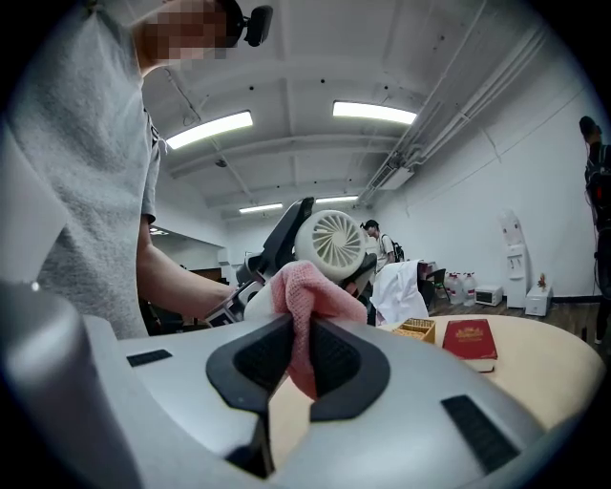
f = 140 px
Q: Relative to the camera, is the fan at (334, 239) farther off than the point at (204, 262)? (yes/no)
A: no
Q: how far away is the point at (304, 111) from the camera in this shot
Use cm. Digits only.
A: 198.1
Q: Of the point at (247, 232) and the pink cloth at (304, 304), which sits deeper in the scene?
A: point at (247, 232)
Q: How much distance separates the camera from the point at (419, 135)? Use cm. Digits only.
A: 196.6
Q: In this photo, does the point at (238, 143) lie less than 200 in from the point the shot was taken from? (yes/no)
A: yes
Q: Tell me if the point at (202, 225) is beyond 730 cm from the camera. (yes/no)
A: no
